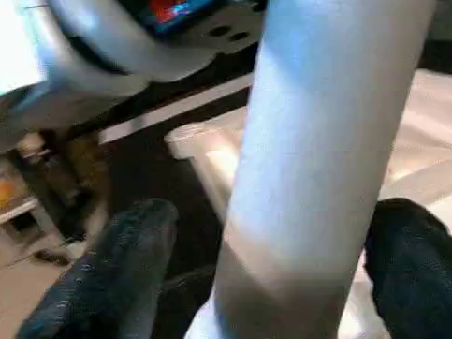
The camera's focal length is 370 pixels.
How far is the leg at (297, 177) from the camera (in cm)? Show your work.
Actual size: about 3.4 cm
Opposite edges: (238, 163), (377, 196)
Apparent size = sqrt((377 - 238)^2 + (196 - 163)^2) = 143 px
Depth = focal length * actual size / apparent size = 370 * 3.4 / 143 = 8.8 cm
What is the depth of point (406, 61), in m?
0.078
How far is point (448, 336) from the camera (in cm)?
6.9
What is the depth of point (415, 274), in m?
0.080
